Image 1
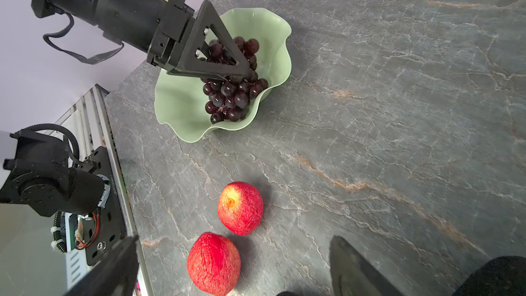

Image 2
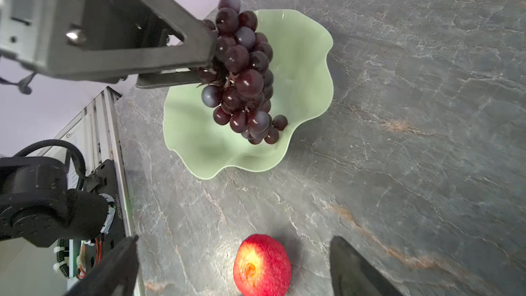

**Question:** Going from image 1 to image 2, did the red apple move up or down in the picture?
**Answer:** down

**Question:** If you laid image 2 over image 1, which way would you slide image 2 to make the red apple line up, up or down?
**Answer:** up

